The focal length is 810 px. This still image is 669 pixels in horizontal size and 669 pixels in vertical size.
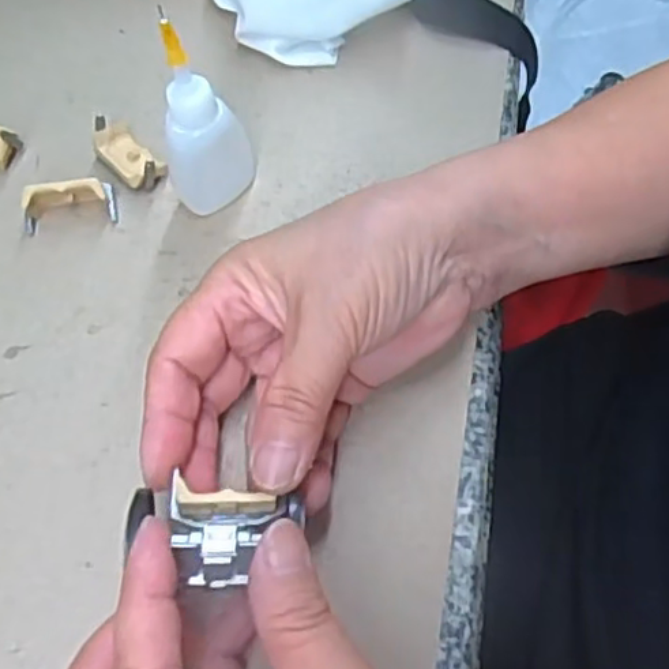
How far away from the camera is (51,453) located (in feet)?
1.014

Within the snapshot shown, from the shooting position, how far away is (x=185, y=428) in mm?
267

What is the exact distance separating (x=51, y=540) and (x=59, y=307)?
0.089 meters

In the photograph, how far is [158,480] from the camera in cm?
26.2

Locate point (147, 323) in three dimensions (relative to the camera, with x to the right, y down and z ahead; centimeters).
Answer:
(-7.2, -0.6, 32.8)

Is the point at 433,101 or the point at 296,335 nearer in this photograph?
the point at 296,335

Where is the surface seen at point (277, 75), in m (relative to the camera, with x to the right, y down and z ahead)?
(-0.027, -0.124, 0.380)

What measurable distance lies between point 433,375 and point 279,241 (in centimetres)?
8.4

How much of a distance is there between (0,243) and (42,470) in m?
0.100

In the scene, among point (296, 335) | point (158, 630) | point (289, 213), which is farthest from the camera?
point (289, 213)

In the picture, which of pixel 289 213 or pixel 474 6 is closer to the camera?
pixel 289 213

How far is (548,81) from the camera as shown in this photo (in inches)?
27.96

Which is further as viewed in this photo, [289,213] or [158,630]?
[289,213]

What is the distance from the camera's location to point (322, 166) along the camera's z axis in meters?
0.357

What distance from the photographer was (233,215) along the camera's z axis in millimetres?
346

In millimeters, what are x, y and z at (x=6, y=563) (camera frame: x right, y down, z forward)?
(-107, 74, 293)

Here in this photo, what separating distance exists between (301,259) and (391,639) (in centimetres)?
12.9

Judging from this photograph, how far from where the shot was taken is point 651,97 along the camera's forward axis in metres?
0.311

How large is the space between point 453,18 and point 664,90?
12.2cm

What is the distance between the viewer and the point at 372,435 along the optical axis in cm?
30.4

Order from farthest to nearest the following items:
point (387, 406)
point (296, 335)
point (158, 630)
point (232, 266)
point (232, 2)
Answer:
1. point (232, 2)
2. point (387, 406)
3. point (232, 266)
4. point (296, 335)
5. point (158, 630)

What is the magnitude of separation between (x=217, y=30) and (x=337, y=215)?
0.177 m

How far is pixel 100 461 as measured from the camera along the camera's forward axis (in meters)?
0.307
